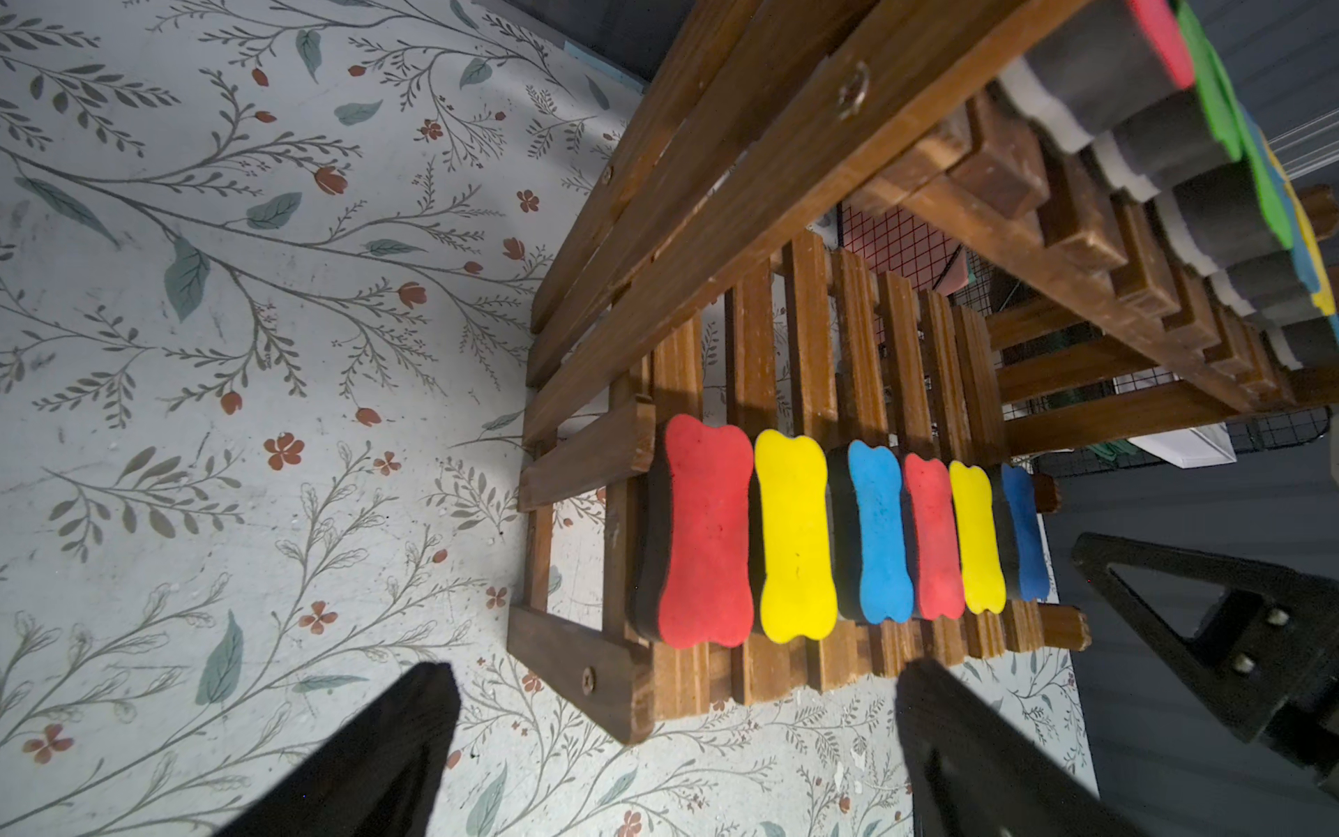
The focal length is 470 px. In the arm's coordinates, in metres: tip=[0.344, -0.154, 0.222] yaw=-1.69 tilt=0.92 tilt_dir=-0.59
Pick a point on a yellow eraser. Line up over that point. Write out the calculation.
Yellow eraser: at (797, 608)
Spot straight below the gripper: (483, 623)
Gap right in the image ≈ 0.075 m
Gap up in the image ≈ 0.010 m
Image right, in the arm's axes = (cos(yaw), sin(yaw)) = (cos(-1.69), sin(-1.69)) = (-0.119, -0.993)
Image up, in the arm's axes = (-sin(yaw), cos(yaw)) = (0.993, -0.119)
Move = gap right · image right + gap up · image up = 0.075 · (-0.119, -0.993) + 0.010 · (0.993, -0.119) = (0.001, -0.076) m
Target = tip + move = (0.344, -0.154) + (0.001, -0.076) = (0.345, -0.230) m
Distance to move = √(0.001² + (-0.076)²) = 0.076 m
Lined up before moving (within 0.02 m)? 0.076 ≥ 0.02, so no
